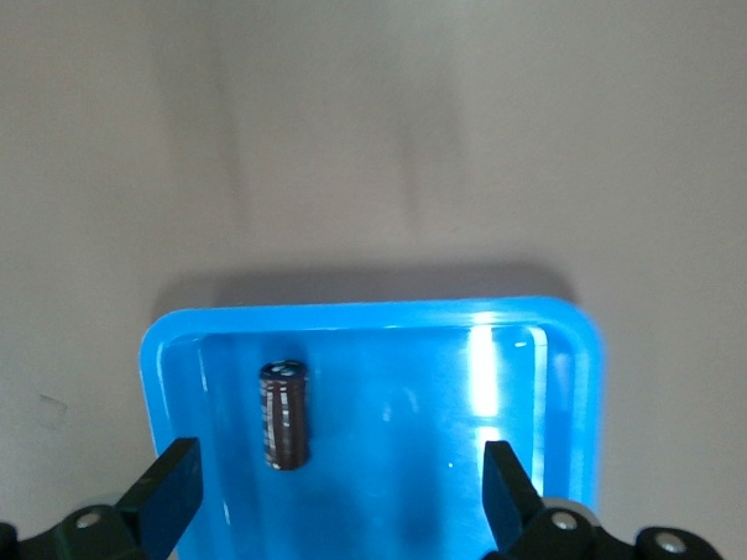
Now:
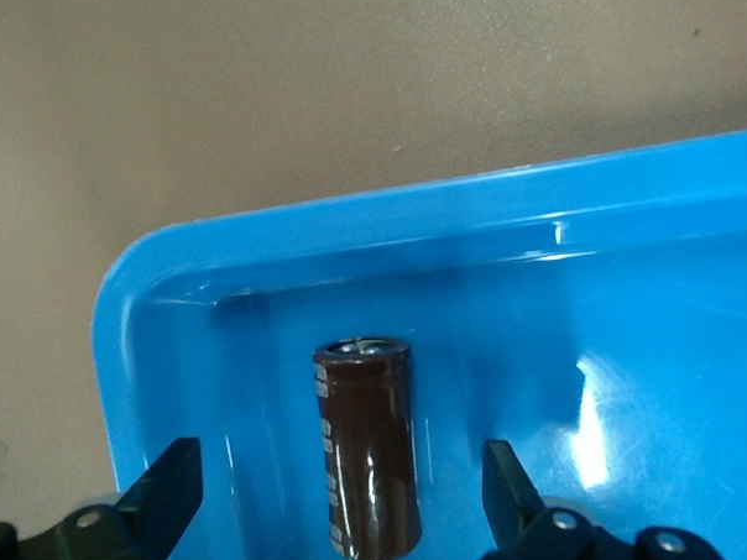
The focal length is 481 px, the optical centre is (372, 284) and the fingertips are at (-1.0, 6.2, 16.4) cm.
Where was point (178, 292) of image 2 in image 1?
[186, 338]
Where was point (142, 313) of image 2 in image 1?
[168, 351]
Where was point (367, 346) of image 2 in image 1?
[286, 370]
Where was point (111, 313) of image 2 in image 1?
[151, 349]
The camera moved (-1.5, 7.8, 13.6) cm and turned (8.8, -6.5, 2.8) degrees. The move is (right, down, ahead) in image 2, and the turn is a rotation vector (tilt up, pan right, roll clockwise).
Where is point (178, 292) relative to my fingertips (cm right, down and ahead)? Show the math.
Same point in image 1: (186, 338)
Lens distortion: small
Corrected for the turn = (186, 338) rotated by (-8.8, 6.5, -2.8) degrees = (246, 419)
Shift in y = 419 - 292 = 127 px
Pixels from centre = 419 - 284 = 135 px
Depth = (focal length · move down - pixels from centre · move ahead) / shift = (481 · 7.8 - 135 · 13.6) / 127 = (3751.8 - 1836) / 127 = 1915.8 / 127 = 15.1 cm
Right of the camera = (x - centre x) · depth / focal length = (178 - 372) · 15.1 / 481 = -6.1 cm
Down from the camera = (y - centre y) · depth / focal length = (292 - 284) · 15.1 / 481 = 0.3 cm
Offset = (right, down, depth) - fingertips = (-6.1, 0.3, 15.1) - (-1.0, 6.2, 16.4) = (-5.1, -5.9, -1.3) cm
Between the fingers? no
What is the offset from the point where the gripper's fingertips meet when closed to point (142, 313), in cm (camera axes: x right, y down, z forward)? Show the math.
Same point in image 1: (168, 351)
Lens distortion: small
Corrected for the turn = (168, 351) rotated by (-8.8, 6.5, -2.8) degrees = (229, 433)
Shift in y = 433 - 313 = 120 px
Pixels from centre = 433 - 284 = 149 px
Depth = (focal length · move down - pixels from centre · move ahead) / shift = (481 · 7.8 - 149 · 13.6) / 120 = (3751.8 - 2026.4) / 120 = 1725.4 / 120 = 14.4 cm
Right of the camera = (x - centre x) · depth / focal length = (142 - 372) · 14.4 / 481 = -6.9 cm
Down from the camera = (y - centre y) · depth / focal length = (313 - 284) · 14.4 / 481 = 0.9 cm
Offset = (right, down, depth) - fingertips = (-6.9, 0.9, 14.4) - (-1.0, 6.2, 16.4) = (-5.9, -5.3, -2.0) cm
Between the fingers? no
